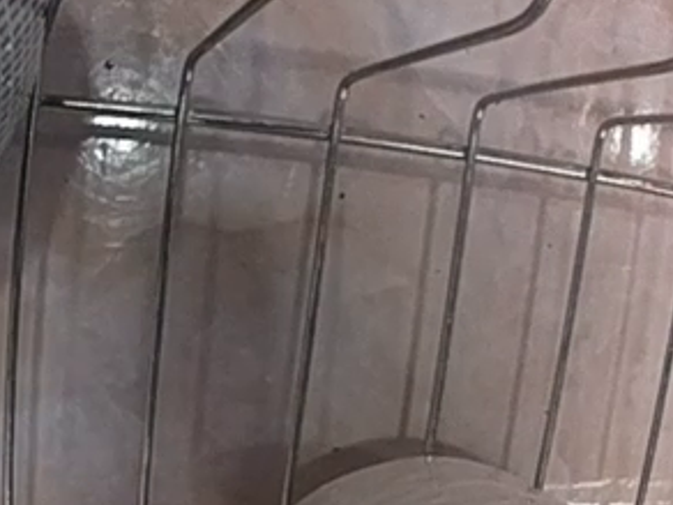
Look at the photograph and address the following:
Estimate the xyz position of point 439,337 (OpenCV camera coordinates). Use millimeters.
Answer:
(25, 21, 200)

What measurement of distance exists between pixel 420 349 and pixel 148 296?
0.220ft

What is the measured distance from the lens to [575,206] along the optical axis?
206 millimetres

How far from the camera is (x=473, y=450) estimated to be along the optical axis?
0.204 meters

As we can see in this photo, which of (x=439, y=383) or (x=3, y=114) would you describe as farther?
(x=439, y=383)

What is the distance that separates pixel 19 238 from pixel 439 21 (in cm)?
11.3

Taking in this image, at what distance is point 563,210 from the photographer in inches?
8.09

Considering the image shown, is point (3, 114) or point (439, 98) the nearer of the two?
point (3, 114)

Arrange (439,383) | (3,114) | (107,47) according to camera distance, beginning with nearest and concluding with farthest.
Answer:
(3,114), (107,47), (439,383)

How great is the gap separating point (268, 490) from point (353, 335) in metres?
0.043

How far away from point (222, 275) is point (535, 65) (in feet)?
0.312

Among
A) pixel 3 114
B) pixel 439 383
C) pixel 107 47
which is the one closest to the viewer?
pixel 3 114

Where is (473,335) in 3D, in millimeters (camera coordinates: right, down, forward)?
(34, 20, 202)

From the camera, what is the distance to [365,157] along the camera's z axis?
0.634ft

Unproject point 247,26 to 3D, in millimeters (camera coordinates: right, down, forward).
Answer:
(-20, -53, 186)

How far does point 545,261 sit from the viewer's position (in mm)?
205

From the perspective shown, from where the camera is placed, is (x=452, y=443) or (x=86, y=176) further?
(x=452, y=443)

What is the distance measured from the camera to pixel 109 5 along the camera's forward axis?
0.586ft

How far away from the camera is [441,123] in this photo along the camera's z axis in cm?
19.7

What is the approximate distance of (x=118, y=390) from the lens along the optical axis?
18.4cm

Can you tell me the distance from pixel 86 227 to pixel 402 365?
8.2 cm

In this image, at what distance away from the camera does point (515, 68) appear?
201mm

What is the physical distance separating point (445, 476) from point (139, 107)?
10.8cm
